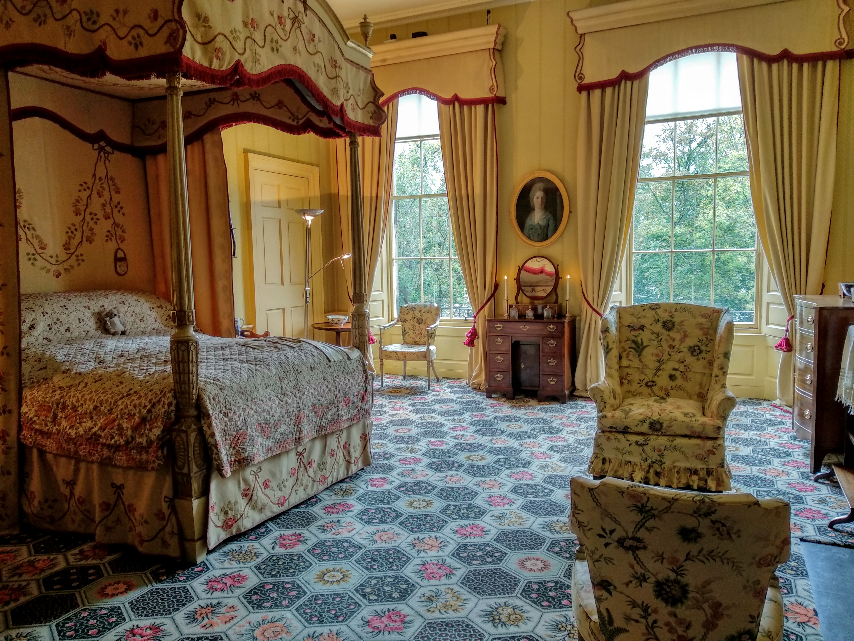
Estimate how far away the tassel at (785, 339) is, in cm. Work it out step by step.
Edges: (793, 315), (777, 350)
Real size ≈ 34.3 cm
Apparent size = √((793 − 777)² + (350 − 315)²) = 38 px
Focal length ≈ 640 px
Distance from the camera = focal length × real size / apparent size = 640 × 34.3 / 38 = 577.7 cm
